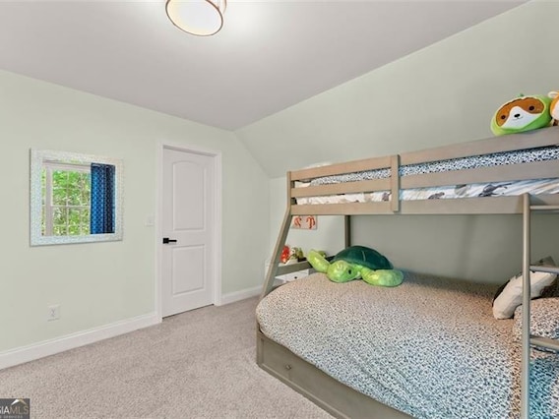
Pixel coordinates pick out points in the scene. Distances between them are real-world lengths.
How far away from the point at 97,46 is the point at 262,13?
1.19 metres

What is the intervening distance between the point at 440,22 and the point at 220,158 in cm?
267

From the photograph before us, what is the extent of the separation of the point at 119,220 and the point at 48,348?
1214 mm

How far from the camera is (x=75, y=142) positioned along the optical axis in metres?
2.45

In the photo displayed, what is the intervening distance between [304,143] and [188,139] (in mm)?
1420

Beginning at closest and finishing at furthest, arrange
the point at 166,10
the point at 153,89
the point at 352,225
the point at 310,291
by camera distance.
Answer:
the point at 166,10 < the point at 310,291 < the point at 153,89 < the point at 352,225

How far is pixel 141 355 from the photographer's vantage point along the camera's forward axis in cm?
226

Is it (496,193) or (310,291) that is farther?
(310,291)

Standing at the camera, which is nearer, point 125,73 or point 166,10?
point 166,10

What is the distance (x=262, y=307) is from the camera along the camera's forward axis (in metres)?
2.02

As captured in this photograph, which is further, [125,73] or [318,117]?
[318,117]

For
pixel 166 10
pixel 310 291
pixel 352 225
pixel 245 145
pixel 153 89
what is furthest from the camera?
pixel 245 145

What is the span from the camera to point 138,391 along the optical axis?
1806mm

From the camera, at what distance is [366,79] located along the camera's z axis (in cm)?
216

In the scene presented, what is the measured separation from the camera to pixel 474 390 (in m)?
1.07

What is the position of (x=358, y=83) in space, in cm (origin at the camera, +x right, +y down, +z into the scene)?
(68, -108, 222)

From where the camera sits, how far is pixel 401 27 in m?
1.59

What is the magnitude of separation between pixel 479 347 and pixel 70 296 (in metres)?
3.08

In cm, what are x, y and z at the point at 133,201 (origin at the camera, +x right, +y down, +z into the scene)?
(-154, -9, 279)

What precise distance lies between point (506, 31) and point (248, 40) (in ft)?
5.10

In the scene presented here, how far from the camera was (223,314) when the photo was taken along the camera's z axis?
125 inches

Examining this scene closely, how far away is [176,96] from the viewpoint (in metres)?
2.58

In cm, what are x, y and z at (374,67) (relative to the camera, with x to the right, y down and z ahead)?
(75, -111, 203)
